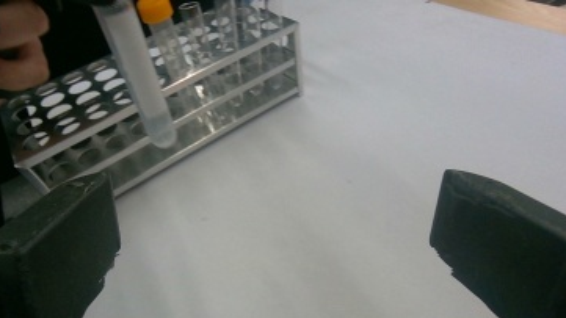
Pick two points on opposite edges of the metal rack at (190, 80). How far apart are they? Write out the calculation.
True size: about 23.8 cm
Opposite edges: (16, 167), (298, 44)
Size in the image = sqrt((298 - 16)^2 + (167 - 44)^2) = 308 px
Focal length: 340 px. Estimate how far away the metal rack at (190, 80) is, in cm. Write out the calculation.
Distance = focal length * true size / size in the image = 340 * 23.8 / 308 = 26.3 cm
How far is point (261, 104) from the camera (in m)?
0.32
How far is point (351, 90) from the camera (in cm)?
33.3
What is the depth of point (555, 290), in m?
0.06
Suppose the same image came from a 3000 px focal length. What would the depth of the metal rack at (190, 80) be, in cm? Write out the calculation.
Distance = focal length * true size / size in the image = 3000 * 23.8 / 308 = 231.8 cm
